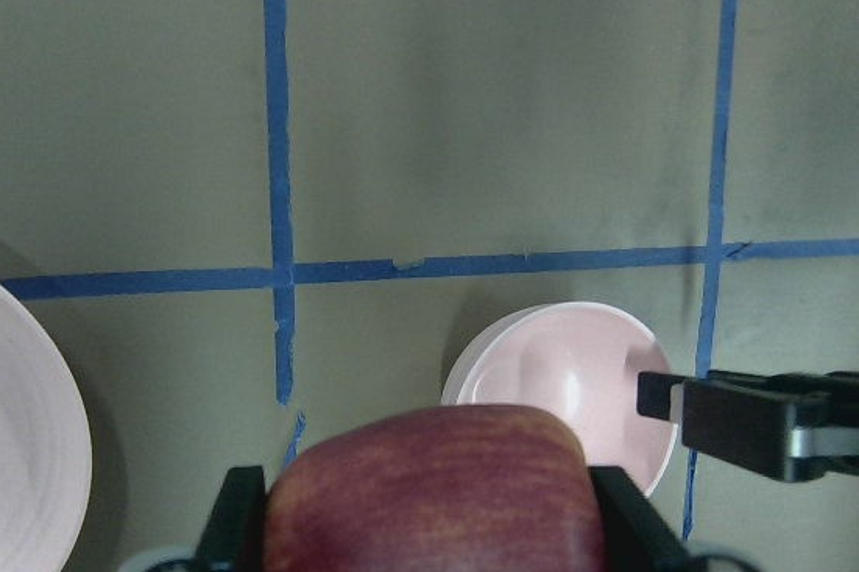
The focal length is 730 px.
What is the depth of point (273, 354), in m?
0.343
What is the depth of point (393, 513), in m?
0.134
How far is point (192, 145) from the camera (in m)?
0.316
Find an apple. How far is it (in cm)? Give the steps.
Pixel: (434, 563)
Edge pixels: (264, 554), (604, 554)
Apparent size = 604 − 264 = 340 px
Real size ≈ 6.3 cm
Distance = focal length × real size / apparent size = 730 × 6.3 / 340 = 13.5 cm
